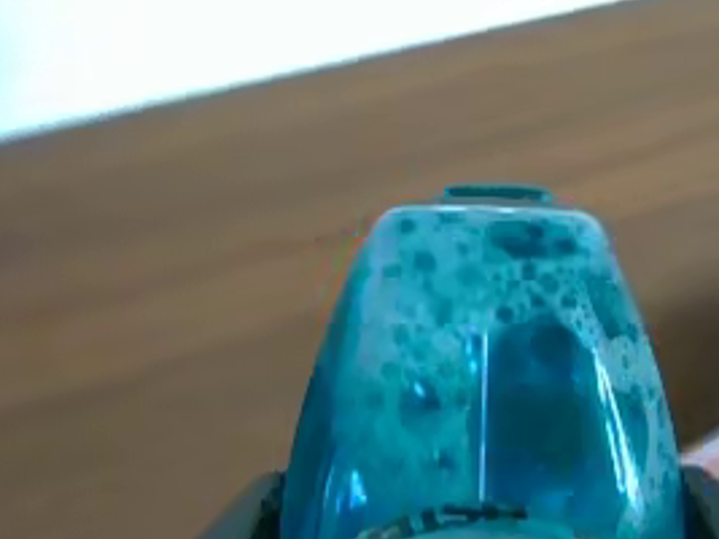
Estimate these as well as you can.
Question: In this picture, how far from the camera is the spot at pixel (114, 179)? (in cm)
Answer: Around 51.4 centimeters

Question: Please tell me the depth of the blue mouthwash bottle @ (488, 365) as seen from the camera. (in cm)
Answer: Around 8.1 centimeters

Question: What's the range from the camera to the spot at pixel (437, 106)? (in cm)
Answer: Around 53.7 centimeters

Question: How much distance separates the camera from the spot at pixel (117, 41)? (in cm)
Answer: Around 46.9 centimeters

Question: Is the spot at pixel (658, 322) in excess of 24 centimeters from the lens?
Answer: Yes

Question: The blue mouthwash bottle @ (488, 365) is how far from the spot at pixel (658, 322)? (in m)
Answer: Around 0.442 meters

